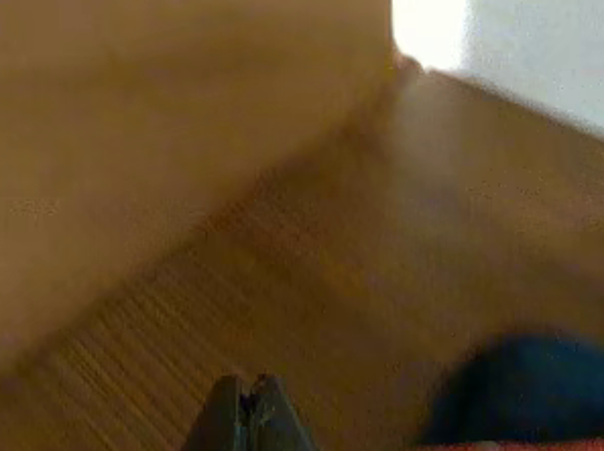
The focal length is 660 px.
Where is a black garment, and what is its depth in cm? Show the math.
Pixel: (546, 389)
Edges: (578, 344), (581, 437)
Size in pixels = √((581 − 578)² + (437 − 344)²) = 93 px
Physical size ≈ 2.4 cm
Depth = focal length × physical size ÷ size in pixels = 660 × 2.4 ÷ 93 = 17.0 cm
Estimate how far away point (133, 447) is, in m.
0.236
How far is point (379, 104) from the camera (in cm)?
35.2
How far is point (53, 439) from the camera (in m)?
0.244
